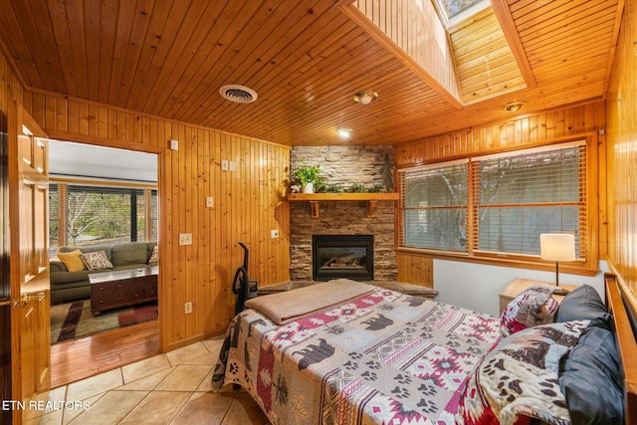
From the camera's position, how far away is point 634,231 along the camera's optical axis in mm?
1234

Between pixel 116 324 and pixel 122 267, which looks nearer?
pixel 116 324

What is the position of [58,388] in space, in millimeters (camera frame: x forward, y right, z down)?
(2191, -2213, 1498)

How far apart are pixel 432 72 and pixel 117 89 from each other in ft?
8.56

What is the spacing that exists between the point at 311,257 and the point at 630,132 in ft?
11.2

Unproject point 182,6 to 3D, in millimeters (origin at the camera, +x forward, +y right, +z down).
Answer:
(1332, -702, -1065)

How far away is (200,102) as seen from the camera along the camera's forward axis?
2.45 m

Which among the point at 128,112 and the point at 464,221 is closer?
the point at 128,112

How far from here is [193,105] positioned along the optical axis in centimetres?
252

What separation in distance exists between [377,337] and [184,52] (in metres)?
2.28

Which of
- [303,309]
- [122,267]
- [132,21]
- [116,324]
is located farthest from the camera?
[122,267]

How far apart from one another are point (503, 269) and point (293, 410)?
2906 millimetres

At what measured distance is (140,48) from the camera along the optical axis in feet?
5.41

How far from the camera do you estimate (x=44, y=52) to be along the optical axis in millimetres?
1665

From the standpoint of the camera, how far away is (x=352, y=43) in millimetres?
1620

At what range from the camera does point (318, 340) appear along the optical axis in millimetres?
1656

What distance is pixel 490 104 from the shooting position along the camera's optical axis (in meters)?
2.58

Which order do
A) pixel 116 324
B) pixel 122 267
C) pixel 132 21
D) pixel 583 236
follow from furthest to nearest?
pixel 122 267
pixel 116 324
pixel 583 236
pixel 132 21

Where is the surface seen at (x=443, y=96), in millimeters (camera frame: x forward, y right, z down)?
(2377, 1152, -1074)

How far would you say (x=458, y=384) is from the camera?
125 centimetres

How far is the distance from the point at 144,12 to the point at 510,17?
205cm

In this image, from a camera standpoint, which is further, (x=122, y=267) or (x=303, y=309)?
(x=122, y=267)

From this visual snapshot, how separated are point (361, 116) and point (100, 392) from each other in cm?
351
